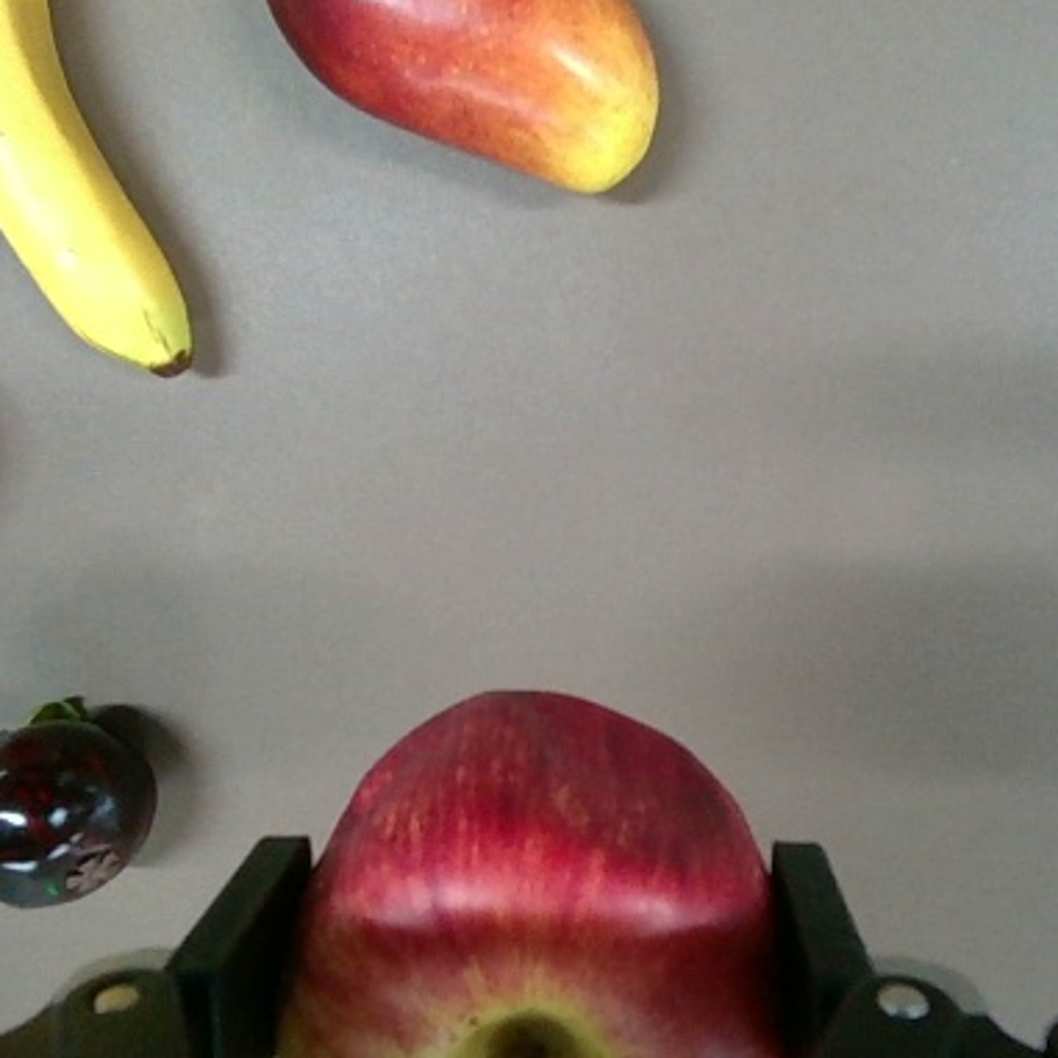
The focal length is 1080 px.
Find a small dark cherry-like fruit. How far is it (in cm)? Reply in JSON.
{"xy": [56, 801], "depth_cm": 33.9}
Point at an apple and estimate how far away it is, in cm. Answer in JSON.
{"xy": [531, 967], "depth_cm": 12.6}
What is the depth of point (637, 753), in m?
0.155
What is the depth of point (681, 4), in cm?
32.1
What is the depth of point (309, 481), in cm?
35.9
